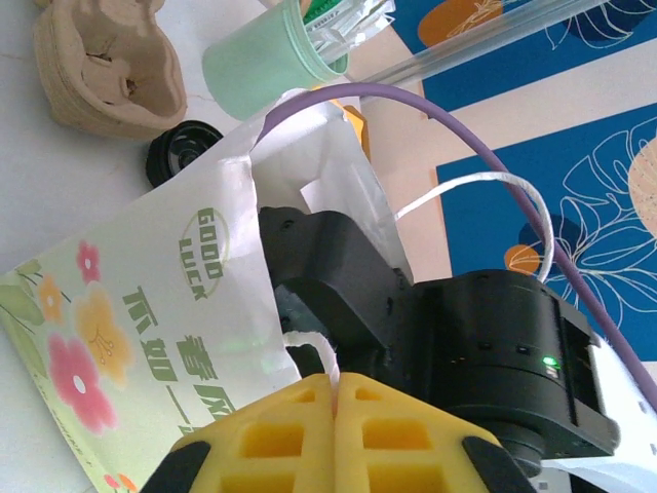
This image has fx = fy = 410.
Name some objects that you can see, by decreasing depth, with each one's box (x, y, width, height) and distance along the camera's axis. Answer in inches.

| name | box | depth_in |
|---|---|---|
| blue floral picture | [393, 0, 264, 111] | 28.2 |
| blue floral picture | [438, 105, 219, 256] | 27.8 |
| mint green cup | [202, 0, 146, 120] | 19.1 |
| clear plastic wrapper | [306, 0, 89, 64] | 17.3 |
| black plastic lid | [146, 120, 77, 68] | 15.9 |
| brown cardboard cup holder | [34, 0, 153, 140] | 14.0 |

